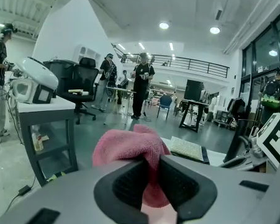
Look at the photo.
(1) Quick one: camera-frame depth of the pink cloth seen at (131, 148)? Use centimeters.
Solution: 9.7 cm.
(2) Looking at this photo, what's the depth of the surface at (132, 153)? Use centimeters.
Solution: 9.4 cm.
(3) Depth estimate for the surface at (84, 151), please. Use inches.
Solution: 36.5 in.
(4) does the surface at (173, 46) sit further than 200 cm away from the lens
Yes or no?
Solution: Yes.
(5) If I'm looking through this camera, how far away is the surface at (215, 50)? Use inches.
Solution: 168.5 in.
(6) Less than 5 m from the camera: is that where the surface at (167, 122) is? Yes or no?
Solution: Yes.
